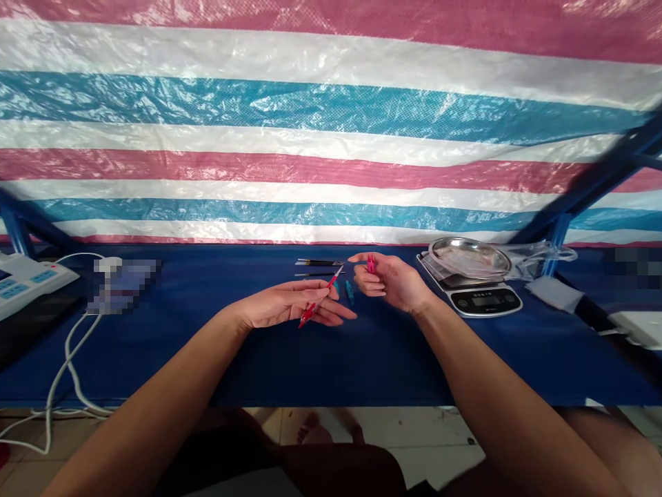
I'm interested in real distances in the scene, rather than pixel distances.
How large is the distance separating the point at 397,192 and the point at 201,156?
1.340 feet

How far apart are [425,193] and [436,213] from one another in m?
0.074

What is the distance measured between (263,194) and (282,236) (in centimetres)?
14.1

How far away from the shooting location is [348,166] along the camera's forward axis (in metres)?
0.414

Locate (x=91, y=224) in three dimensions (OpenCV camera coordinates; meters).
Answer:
(-0.585, -0.078, 0.502)

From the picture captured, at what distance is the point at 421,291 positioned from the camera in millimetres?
321

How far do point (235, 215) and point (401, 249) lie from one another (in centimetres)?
43.9

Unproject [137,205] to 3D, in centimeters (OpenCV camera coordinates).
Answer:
(-44.4, -13.1, 47.7)

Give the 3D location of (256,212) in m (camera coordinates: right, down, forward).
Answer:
(-0.180, -0.114, 0.510)

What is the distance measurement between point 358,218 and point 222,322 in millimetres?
396

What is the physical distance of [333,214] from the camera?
0.520m

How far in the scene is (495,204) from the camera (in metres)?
0.470

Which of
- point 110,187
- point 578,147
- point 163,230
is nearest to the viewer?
point 578,147

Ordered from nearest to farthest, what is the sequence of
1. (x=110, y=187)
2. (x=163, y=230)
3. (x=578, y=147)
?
(x=578, y=147), (x=110, y=187), (x=163, y=230)

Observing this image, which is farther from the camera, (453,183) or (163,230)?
(163,230)

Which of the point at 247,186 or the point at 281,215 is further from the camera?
the point at 281,215

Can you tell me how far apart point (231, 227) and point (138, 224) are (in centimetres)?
22.2

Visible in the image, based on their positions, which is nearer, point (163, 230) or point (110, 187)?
point (110, 187)

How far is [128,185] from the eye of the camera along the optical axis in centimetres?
44.0

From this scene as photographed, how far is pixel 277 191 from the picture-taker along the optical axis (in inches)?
18.57

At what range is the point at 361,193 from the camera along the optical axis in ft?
1.563

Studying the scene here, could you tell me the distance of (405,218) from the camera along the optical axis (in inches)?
20.60

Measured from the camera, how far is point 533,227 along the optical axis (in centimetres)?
52.7
